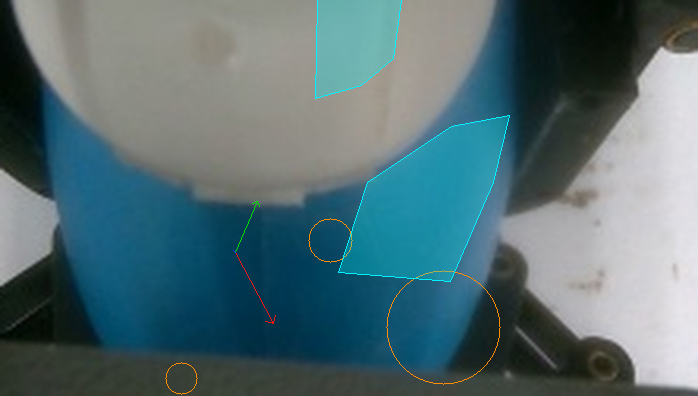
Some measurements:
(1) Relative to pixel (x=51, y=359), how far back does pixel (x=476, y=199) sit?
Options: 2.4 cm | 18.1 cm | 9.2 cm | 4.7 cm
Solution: 2.4 cm
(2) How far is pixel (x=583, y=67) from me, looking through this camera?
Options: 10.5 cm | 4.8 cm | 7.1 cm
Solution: 7.1 cm
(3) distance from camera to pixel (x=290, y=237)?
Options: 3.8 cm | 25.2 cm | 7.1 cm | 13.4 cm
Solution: 7.1 cm
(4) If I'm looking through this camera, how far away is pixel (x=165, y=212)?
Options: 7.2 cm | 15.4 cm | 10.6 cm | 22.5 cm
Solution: 7.2 cm
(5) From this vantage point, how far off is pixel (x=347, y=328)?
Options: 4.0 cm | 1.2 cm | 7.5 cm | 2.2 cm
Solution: 7.5 cm
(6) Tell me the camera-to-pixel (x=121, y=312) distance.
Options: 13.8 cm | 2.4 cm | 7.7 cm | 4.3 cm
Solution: 7.7 cm
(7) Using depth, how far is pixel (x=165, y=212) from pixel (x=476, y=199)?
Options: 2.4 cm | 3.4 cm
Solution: 3.4 cm
